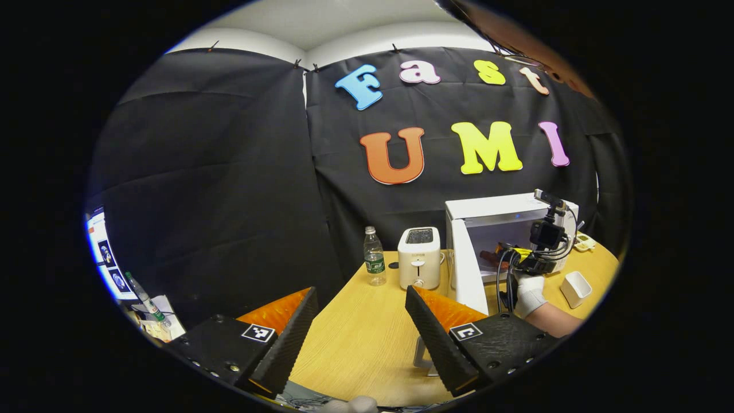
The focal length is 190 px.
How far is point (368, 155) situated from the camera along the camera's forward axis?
856mm

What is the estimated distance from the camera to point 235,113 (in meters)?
0.55

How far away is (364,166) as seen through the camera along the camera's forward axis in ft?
2.84

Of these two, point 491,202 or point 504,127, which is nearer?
point 491,202

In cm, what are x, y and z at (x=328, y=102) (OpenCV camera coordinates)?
(-20.8, -65.9, 83.6)

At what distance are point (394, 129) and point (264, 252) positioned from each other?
87.6 cm

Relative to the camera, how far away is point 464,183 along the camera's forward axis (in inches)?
30.35

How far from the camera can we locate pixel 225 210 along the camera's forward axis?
0.57 metres

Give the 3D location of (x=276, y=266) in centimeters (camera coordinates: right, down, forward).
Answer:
(-39.7, 29.1, 70.9)

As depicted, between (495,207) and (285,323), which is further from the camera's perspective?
(495,207)

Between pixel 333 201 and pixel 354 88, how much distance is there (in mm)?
723

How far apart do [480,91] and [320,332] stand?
1325 millimetres

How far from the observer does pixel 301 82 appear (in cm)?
77.0

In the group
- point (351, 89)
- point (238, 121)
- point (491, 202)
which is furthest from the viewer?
point (351, 89)

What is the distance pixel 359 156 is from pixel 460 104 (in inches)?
24.56

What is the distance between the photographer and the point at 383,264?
0.55 metres

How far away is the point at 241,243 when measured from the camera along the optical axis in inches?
23.83

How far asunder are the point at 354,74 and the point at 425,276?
45.84 inches

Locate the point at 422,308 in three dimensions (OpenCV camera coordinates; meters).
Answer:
(0.038, 0.076, 0.102)

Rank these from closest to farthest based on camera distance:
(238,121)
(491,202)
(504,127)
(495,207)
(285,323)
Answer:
(285,323), (495,207), (491,202), (238,121), (504,127)

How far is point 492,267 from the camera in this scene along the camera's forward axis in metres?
0.41

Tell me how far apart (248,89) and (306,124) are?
0.40 metres

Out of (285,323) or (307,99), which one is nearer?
(285,323)
